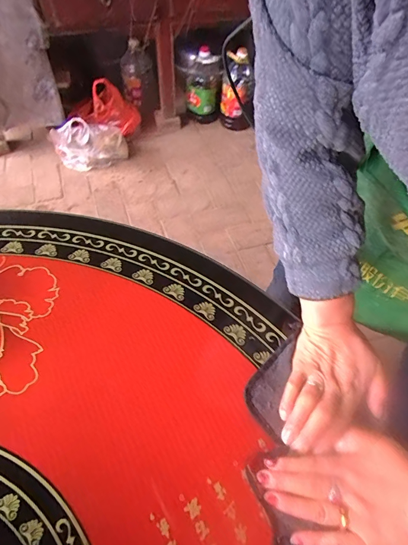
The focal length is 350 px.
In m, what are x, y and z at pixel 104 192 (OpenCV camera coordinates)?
(-0.414, -0.332, 1.453)

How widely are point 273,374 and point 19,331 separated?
1.070 ft

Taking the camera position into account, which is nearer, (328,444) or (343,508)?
(343,508)

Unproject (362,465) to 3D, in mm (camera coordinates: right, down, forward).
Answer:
(159, 193, 349)

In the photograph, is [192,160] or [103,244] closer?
[103,244]

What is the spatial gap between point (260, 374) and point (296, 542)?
0.163 metres

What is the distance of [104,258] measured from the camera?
52.4cm

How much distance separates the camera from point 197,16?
137.8 centimetres

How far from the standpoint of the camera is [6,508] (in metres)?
0.344

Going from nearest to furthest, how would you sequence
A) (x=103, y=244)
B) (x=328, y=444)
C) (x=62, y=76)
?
(x=328, y=444) < (x=103, y=244) < (x=62, y=76)

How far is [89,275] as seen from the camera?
507 mm

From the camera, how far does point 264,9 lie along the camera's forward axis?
24.0 cm

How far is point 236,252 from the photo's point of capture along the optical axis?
1.308 metres

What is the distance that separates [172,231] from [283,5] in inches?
45.72

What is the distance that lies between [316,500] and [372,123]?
336mm

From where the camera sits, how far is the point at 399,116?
200mm

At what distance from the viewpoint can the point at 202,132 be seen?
5.679ft

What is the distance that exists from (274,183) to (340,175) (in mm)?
58

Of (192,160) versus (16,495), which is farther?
(192,160)

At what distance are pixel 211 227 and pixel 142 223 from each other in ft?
0.898

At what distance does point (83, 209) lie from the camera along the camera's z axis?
145.8cm

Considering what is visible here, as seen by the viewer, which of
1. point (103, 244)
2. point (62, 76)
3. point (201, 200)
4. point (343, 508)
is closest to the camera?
point (343, 508)

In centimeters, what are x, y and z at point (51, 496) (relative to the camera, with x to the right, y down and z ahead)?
(-15.4, 22.6, 35.2)
